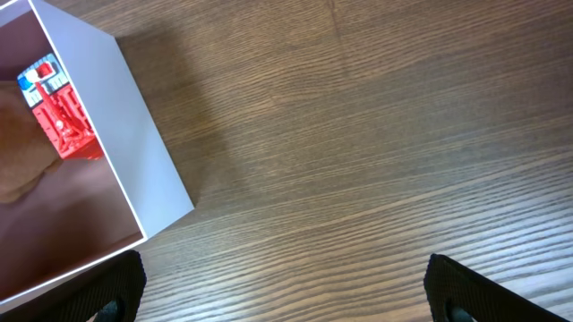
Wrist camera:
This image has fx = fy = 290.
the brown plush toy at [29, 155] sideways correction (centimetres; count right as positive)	-22.3
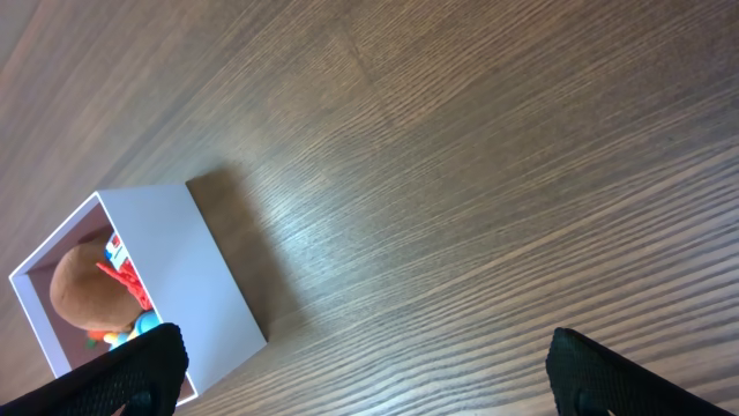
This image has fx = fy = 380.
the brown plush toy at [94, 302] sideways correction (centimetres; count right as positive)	-26.4
